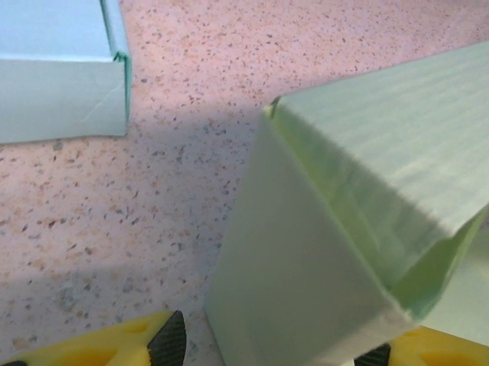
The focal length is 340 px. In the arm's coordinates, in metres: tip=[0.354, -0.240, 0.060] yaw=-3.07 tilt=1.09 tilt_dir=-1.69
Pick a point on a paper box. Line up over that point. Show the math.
Paper box: pixel (333, 233)
Spot straight below the gripper: (268, 330)
Error right in the picture ~ -0.005 m, after correcting for the viewing angle (in raw pixels, the point is right of the landing spot)
Error up in the picture ~ 0.005 m
Picture right, in the arm's axes = (cos(yaw), sin(yaw)) = (cos(-3.07), sin(-3.07)) = (-0.997, -0.072)
Picture up, in the arm's axes = (-sin(yaw), cos(yaw)) = (0.072, -0.997)
Move = error right * picture right + error up * picture up = -0.005 * (-0.997, -0.072) + 0.005 * (0.072, -0.997) = (0.005, -0.005) m
New position = tip + move = (0.354, -0.240) + (0.005, -0.005) = (0.359, -0.245) m
Distance to move = sqrt(0.005**2 + (-0.005)**2) = 0.007 m
Already lined up (within 0.02 m)? 0.007 < 0.02, so yes
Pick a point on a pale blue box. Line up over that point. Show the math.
Pale blue box: pixel (53, 73)
Spot straight below the gripper: (268, 330)
Error right in the picture ~ -0.085 m
Error up in the picture ~ 0.089 m
Picture right, in the arm's axes = (cos(yaw), sin(yaw)) = (cos(-3.07), sin(-3.07)) = (-0.997, -0.072)
Picture up, in the arm's axes = (-sin(yaw), cos(yaw)) = (0.072, -0.997)
Move = error right * picture right + error up * picture up = -0.085 * (-0.997, -0.072) + 0.089 * (0.072, -0.997) = (0.091, -0.083) m
New position = tip + move = (0.354, -0.240) + (0.091, -0.083) = (0.445, -0.323) m
Distance to move = sqrt(0.091**2 + (-0.083)**2) = 0.123 m
Already lined up (within 0.02 m)? 0.123 >= 0.02, so no
